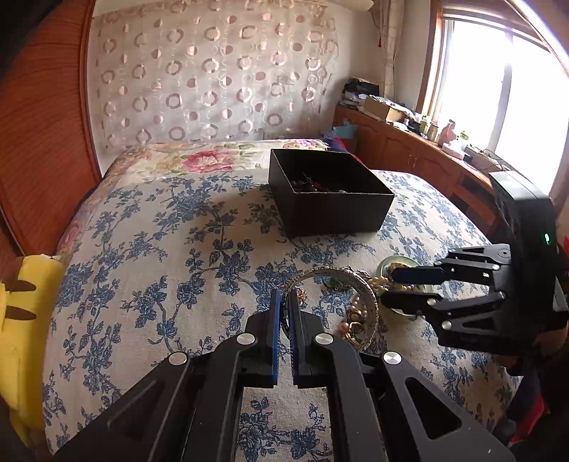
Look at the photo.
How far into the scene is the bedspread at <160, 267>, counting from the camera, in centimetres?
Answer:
It's 19 centimetres away.
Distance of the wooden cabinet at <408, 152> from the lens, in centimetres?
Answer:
It's roughly 132 centimetres from the lens.
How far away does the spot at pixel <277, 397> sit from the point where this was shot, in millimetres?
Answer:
The camera is 122 millimetres from the spot at pixel <277, 397>.
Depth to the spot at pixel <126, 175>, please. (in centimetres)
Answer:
80 centimetres from the camera.
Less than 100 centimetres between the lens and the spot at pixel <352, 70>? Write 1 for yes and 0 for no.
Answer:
0
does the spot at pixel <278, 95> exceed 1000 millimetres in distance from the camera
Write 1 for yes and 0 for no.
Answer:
1
